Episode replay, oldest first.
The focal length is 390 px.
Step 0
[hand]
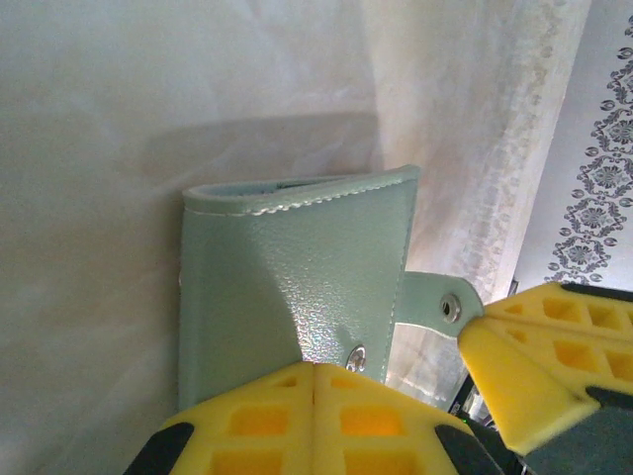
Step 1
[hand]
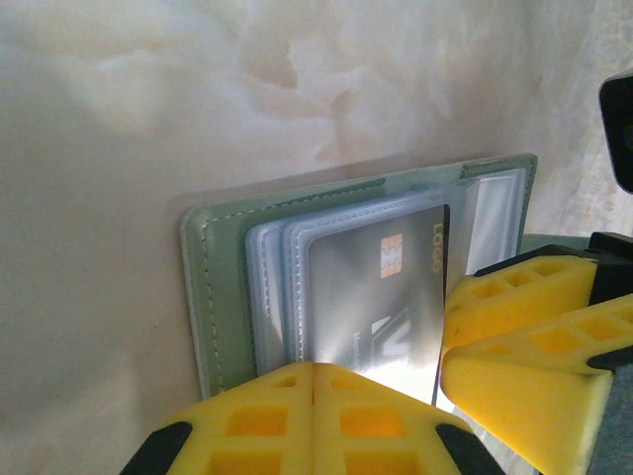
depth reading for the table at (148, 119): 0.066 m
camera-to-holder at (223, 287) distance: 0.080 m
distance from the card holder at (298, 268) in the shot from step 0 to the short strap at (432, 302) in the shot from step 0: 0.074 m
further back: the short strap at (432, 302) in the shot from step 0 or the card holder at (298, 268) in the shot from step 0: The short strap
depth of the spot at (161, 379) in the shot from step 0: 0.076 m
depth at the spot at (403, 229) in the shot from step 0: 0.107 m
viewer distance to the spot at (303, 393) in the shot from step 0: 0.074 m
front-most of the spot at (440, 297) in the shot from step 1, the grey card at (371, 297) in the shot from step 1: The grey card at (371, 297) in the shot from step 1
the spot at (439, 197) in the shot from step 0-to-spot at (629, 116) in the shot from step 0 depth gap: 0.302 m
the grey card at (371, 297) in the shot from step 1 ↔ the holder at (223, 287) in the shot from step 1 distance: 0.041 m
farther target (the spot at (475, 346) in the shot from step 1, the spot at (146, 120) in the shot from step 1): The spot at (475, 346) in the shot from step 1
